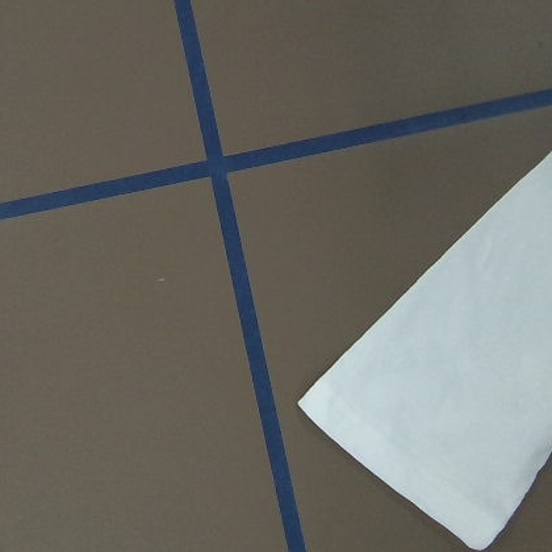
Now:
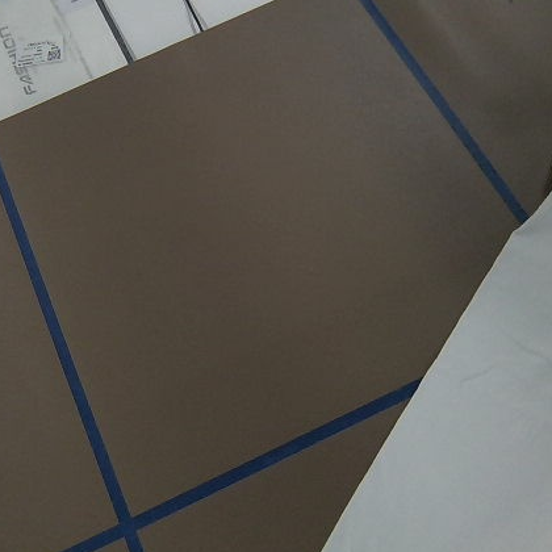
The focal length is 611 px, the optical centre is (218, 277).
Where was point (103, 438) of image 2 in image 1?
[203, 51]
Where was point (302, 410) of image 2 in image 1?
[474, 76]
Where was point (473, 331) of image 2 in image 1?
out of view
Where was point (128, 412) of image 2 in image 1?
[242, 25]
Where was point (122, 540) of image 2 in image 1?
[208, 179]
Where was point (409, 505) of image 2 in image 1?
out of view
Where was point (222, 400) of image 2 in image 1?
[372, 39]
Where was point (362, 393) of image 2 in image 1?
out of view
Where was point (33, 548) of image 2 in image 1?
[92, 166]
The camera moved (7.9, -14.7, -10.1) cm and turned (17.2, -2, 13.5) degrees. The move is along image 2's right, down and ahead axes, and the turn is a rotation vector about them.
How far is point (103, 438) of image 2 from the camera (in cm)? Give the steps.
Same point in image 1: (203, 51)
Lens distortion: small
With the camera's turn undone = (203, 51) rotated by (-17.2, 2, -13.5) degrees = (196, 249)
Disparity in y = 249 - 438 = -189 px
Pixels from centre = 249 - 277 = -28 px
Depth = (focal length · move down - pixels from centre · move ahead) / disparity = (611 · (-14.7) - (-28) · (-10.1)) / (-189) = (-8981.7 - 282.8) / (-189) = -9264.5 / (-189) = 49.0 cm
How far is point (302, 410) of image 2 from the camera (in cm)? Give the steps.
Same point in image 1: (474, 76)
Lens distortion: small
With the camera's turn undone = (474, 76) rotated by (-17.2, 2, -13.5) degrees = (451, 210)
Disparity in y = 210 - 410 = -200 px
Pixels from centre = 210 - 277 = -67 px
Depth = (focal length · move down - pixels from centre · move ahead) / disparity = (611 · (-14.7) - (-67) · (-10.1)) / (-200) = (-8981.7 - 676.7) / (-200) = -9658.4 / (-200) = 48.3 cm
